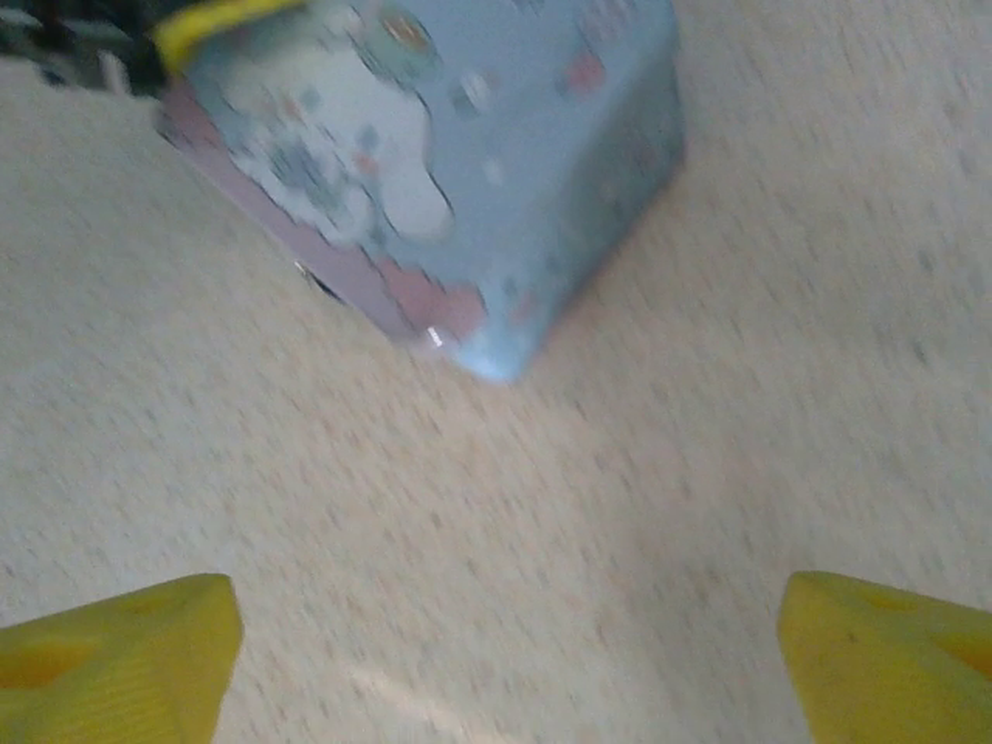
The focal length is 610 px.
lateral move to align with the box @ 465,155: left 1.2 centimeters
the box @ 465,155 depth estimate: 18.5 centimeters
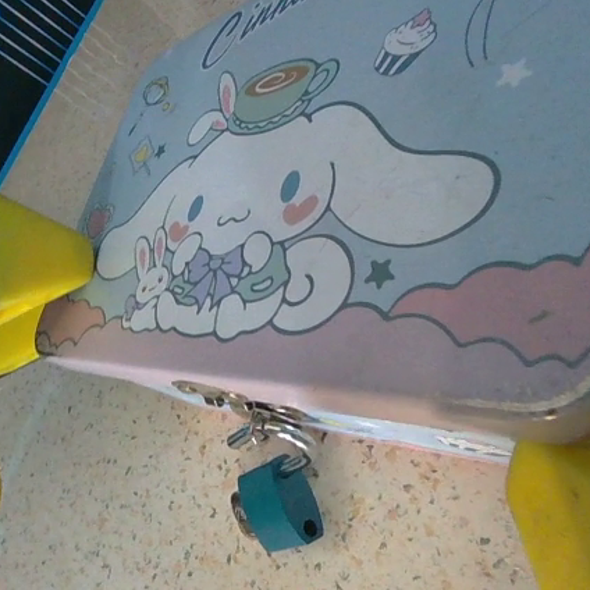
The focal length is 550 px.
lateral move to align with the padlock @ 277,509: right 0.8 centimeters
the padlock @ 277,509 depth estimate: 15.4 centimeters
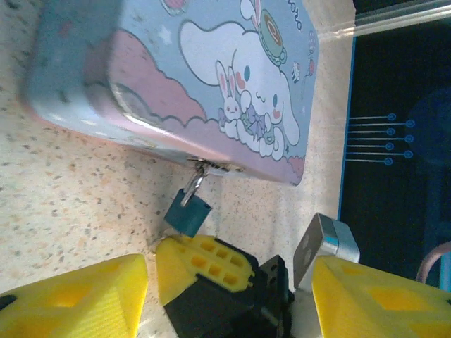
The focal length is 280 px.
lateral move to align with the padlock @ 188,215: left 2.6 centimeters
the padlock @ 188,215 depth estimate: 17.7 centimeters
